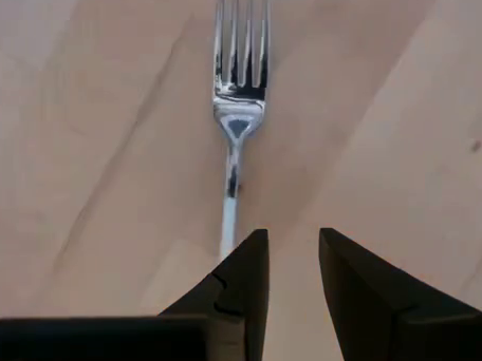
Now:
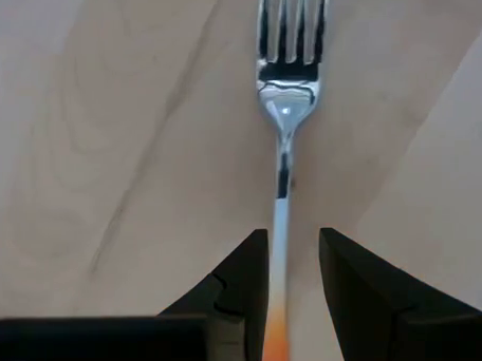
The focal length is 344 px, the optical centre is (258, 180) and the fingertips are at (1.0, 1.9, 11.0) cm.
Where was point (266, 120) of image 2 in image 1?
[219, 133]
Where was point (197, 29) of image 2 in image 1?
[162, 58]
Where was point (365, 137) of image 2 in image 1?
[301, 151]
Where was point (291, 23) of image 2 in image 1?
[241, 54]
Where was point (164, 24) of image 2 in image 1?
[134, 53]
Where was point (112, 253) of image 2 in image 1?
[76, 250]
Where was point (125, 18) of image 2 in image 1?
[101, 45]
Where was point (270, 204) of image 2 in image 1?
[219, 205]
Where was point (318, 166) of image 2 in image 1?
[262, 173]
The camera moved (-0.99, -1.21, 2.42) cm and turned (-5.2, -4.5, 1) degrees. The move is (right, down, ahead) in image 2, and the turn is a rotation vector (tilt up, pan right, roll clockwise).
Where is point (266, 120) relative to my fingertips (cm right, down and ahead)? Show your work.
Same point in image 1: (219, 133)
Lens distortion: small
Without the rotation = (219, 133) rotated by (5.2, 4.5, -1) degrees = (245, 102)
Shift in x = 245 - 266 = -21 px
Pixels from centre = 245 - 258 = -13 px
Depth = (focal length * move right - pixels from centre * move ahead) / shift = (344 * (-0.99) - (-13) * 2.42) / (-21) = (-340.56 - (-31.46)) / (-21) = -309.1 / (-21) = 14.7 cm
Right of the camera = (x - centre x) * depth / focal length = (266 - 258) * 14.7 / 344 = 0.3 cm
Down from the camera = (y - centre y) * depth / focal length = (120 - 180) * 14.7 / 344 = -2.6 cm
From the fingertips = (right, down, depth) - fingertips = (0.3, -2.6, 14.7) - (1.0, 1.9, 11.0) = (-0.7, -4.5, 3.7) cm
Would the fingertips close on that exact spot? no
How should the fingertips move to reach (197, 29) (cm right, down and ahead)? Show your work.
Same point in image 1: (162, 58)
Lens distortion: small
Without the rotation = (162, 58) rotated by (5.2, 4.5, -1) degrees = (185, 26)
Shift in x = 185 - 197 = -12 px
Pixels from centre = 185 - 258 = -73 px
Depth = (focal length * move right - pixels from centre * move ahead) / shift = (344 * (-0.99) - (-73) * 2.42) / (-12) = (-340.56 - (-176.66)) / (-12) = -163.9 / (-12) = 13.7 cm
Right of the camera = (x - centre x) * depth / focal length = (197 - 258) * 13.7 / 344 = -2.4 cm
Down from the camera = (y - centre y) * depth / focal length = (29 - 180) * 13.7 / 344 = -6.0 cm
From the fingertips = (right, down, depth) - fingertips = (-2.4, -6.0, 13.7) - (1.0, 1.9, 11.0) = (-3.4, -7.9, 2.7) cm
Would the fingertips close on that exact spot? no
